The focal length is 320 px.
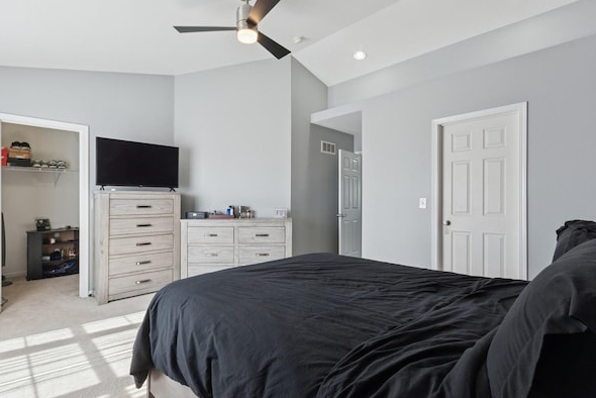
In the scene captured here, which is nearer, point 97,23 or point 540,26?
point 97,23

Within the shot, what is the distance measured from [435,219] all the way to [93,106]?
430 cm

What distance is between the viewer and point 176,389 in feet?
5.07

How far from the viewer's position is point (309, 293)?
59.7 inches

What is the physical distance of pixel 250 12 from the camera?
8.32 feet

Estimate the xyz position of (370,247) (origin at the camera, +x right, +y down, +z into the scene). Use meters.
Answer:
(0.90, 0.62, 4.09)

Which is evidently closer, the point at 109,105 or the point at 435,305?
the point at 435,305

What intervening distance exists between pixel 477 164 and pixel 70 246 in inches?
231

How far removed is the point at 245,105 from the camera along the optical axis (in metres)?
4.58

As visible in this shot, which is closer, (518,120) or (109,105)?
(518,120)

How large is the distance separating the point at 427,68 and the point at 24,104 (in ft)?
15.9

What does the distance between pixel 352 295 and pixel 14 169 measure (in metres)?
5.34

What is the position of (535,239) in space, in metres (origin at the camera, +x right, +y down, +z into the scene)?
(2.11, 0.36, 2.94)

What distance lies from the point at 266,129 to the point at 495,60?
114 inches

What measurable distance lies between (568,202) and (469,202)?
31.3 inches

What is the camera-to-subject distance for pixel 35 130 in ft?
15.8

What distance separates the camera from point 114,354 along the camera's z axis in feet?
8.05

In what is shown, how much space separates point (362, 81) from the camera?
16.1 feet

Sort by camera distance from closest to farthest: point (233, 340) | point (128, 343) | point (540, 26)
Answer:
point (233, 340)
point (128, 343)
point (540, 26)

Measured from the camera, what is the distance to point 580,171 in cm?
272

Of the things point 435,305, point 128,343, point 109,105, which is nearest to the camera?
point 435,305

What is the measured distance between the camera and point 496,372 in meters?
0.71

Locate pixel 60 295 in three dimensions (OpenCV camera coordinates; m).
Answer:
(-2.94, 1.19, 3.90)
